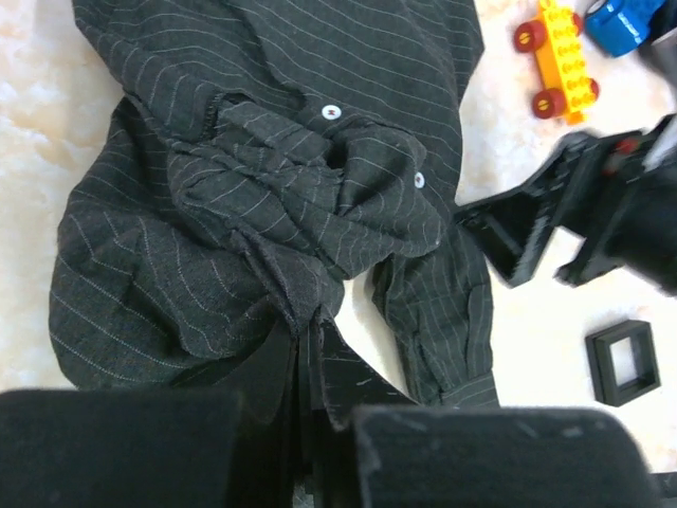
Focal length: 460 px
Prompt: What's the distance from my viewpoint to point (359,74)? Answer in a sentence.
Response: Point (359,74) sits 310 millimeters from the camera.

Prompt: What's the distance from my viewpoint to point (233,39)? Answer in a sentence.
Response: Point (233,39) sits 272 millimeters from the camera.

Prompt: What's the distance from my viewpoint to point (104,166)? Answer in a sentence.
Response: Point (104,166) sits 254 millimeters from the camera.

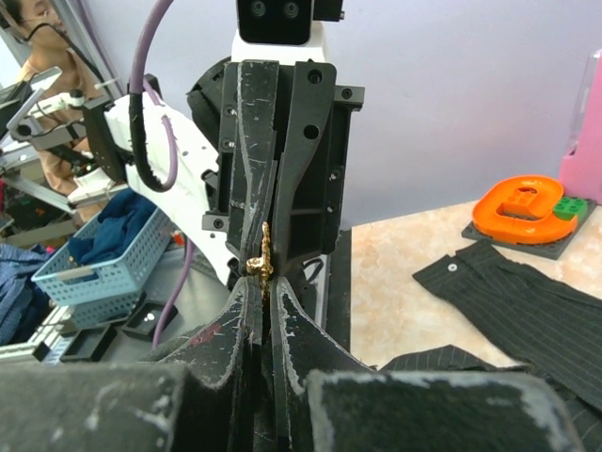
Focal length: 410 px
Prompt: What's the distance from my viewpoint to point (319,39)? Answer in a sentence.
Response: Point (319,39) sits 232 millimeters from the camera.

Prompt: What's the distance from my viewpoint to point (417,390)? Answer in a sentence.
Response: Point (417,390) sits 33 millimeters from the camera.

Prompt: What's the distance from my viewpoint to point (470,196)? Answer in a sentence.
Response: Point (470,196) sits 751 millimeters from the camera.

